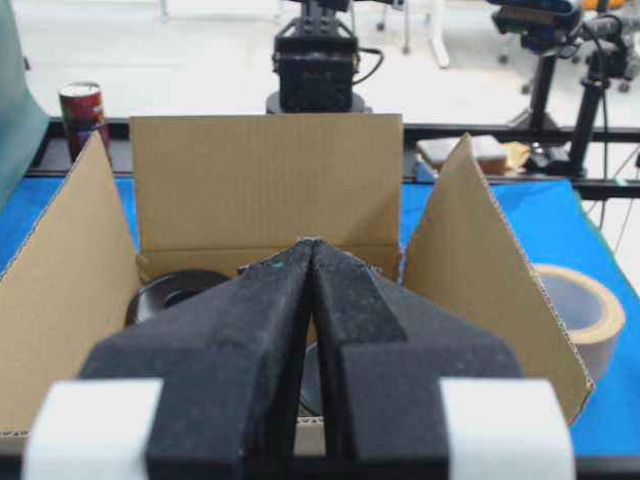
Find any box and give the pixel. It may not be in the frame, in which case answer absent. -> <267, 187>
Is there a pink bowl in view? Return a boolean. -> False
